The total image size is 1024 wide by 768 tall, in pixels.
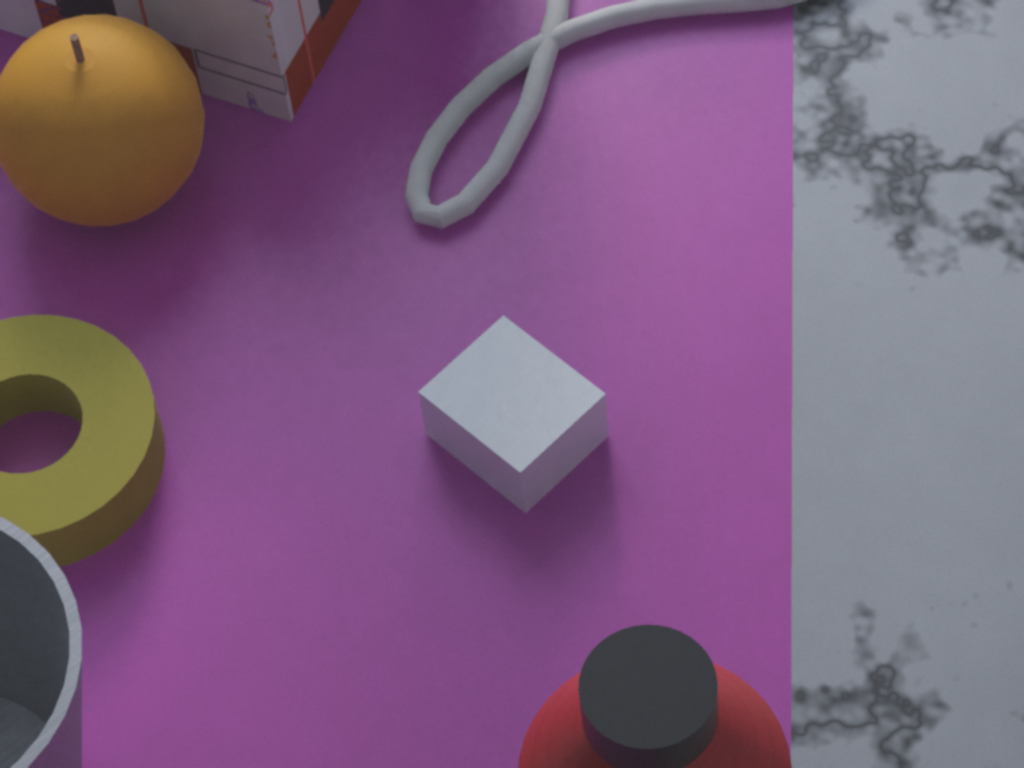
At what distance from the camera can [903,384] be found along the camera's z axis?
0.91 metres

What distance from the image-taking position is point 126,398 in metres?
0.90

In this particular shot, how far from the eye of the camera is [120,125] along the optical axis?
3.008 ft

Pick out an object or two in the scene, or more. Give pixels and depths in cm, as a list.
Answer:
- block [514, 413]: 88.9 cm

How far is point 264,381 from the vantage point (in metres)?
0.93

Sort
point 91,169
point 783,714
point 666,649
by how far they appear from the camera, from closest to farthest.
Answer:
point 666,649, point 783,714, point 91,169

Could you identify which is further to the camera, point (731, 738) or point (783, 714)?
point (783, 714)

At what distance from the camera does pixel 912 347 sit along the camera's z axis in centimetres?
91.7

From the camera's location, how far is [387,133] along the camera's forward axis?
97.0 centimetres

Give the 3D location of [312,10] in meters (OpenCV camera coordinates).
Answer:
(-0.058, -0.109, 0.962)

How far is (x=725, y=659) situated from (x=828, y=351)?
100 millimetres

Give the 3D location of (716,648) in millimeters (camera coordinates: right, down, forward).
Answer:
(54, 70, 871)

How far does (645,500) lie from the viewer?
89.7 cm

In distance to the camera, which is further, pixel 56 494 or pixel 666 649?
pixel 56 494

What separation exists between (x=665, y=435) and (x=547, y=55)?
0.435 feet

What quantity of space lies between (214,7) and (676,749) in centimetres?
32.3

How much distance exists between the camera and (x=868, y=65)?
0.97 m

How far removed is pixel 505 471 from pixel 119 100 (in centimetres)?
15.1
